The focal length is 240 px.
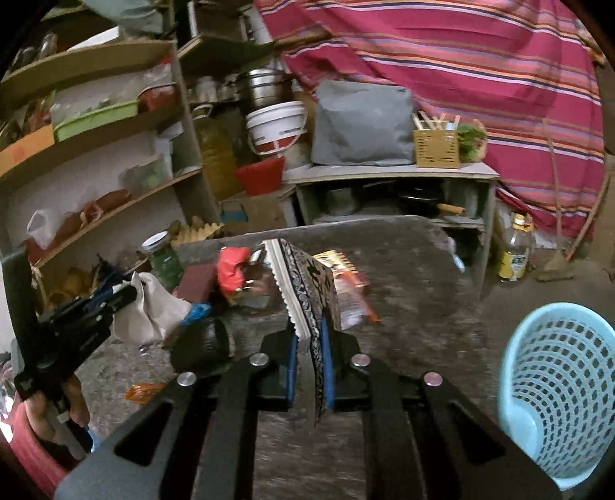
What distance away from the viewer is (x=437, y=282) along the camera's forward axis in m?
0.298

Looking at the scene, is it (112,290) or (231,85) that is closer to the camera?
(112,290)

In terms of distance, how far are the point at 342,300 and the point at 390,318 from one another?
0.065 m

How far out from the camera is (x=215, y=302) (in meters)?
0.377

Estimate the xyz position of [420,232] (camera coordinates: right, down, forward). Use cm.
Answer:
(21.6, -3.7, 42.1)

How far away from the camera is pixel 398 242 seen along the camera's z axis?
1.354 feet

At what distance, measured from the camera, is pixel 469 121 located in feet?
2.390

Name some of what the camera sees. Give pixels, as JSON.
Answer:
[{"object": "patterned wrapper", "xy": [308, 292]}, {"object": "pale blue perforated basket", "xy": [557, 385]}, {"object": "magenta curtain", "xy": [481, 58]}]

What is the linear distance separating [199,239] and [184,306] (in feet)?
2.400

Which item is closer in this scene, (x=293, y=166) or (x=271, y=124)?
(x=271, y=124)

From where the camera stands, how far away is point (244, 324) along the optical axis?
324 mm

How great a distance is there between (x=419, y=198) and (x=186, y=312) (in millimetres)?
776

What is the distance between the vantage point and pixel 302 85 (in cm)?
104.1

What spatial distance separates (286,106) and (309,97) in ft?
0.750

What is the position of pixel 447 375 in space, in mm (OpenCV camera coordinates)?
(135, 120, 180)

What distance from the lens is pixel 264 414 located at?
0.193 meters

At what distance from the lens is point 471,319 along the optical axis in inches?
8.83

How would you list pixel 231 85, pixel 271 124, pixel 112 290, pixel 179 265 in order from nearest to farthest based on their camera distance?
pixel 112 290, pixel 179 265, pixel 271 124, pixel 231 85
